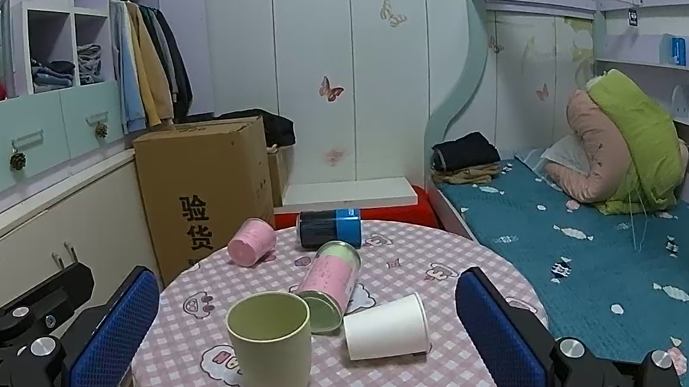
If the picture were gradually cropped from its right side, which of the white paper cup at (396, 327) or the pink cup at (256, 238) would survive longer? The pink cup.
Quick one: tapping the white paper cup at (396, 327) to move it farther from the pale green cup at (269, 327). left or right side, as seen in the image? Left.
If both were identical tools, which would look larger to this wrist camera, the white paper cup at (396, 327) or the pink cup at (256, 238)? The white paper cup.
